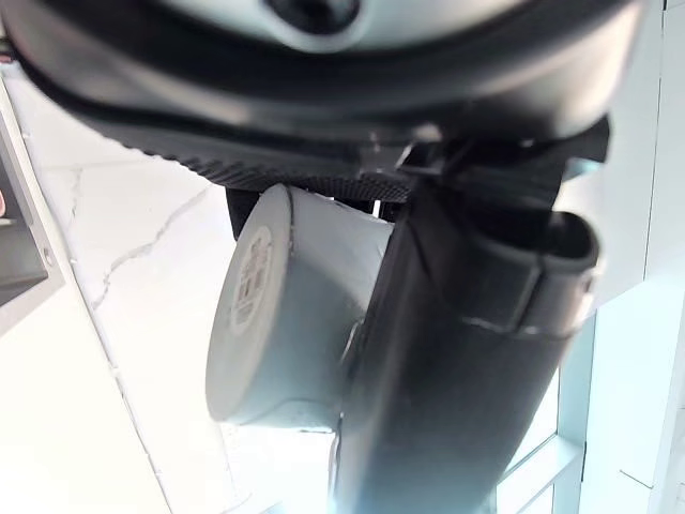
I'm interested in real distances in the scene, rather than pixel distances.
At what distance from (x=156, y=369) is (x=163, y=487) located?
292 millimetres

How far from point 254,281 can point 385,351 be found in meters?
0.042

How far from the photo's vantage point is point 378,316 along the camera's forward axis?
65mm

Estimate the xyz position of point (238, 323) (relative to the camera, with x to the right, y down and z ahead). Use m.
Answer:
(-0.032, 0.015, 0.087)

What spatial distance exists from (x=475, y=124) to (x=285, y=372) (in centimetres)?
6.2

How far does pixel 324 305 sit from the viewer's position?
2.96 inches

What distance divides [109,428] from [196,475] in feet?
0.811

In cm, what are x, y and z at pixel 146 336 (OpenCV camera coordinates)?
(-44.7, 14.5, 68.9)

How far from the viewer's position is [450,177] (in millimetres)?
53

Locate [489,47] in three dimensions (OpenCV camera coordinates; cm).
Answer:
(1.7, -2.8, 4.1)

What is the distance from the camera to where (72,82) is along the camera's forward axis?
0.149 ft

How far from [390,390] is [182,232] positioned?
2.429ft

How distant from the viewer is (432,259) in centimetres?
5.3

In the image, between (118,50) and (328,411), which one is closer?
(118,50)

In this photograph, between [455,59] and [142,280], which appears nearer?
[455,59]

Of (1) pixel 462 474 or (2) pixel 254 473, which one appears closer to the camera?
(1) pixel 462 474

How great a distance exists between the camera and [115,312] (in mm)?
654

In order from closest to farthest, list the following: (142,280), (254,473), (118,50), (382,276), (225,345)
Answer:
(118,50) → (382,276) → (225,345) → (142,280) → (254,473)

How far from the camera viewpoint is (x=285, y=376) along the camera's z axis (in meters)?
0.074

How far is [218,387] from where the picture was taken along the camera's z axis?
0.088 m

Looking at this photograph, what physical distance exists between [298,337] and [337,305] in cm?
1.2

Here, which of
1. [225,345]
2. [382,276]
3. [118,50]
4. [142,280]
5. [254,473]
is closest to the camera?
[118,50]

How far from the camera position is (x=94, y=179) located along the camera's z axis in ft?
1.974
